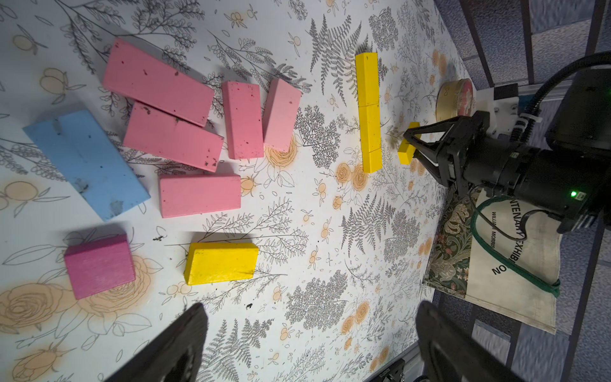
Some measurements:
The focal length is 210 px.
**How wide is the lone yellow block seen at 221,263 from the gripper's point of view?
A: 0.033 m
B: 0.066 m
C: 0.131 m**
A: 0.033 m

**So which is further, the small yellow block seen at 408,152 or the magenta cube seen at 99,265?
A: the magenta cube
B: the small yellow block**
B: the small yellow block

**How far does the lone yellow block seen at 221,263 extend at its longest?
A: 0.061 m
B: 0.133 m**
A: 0.061 m

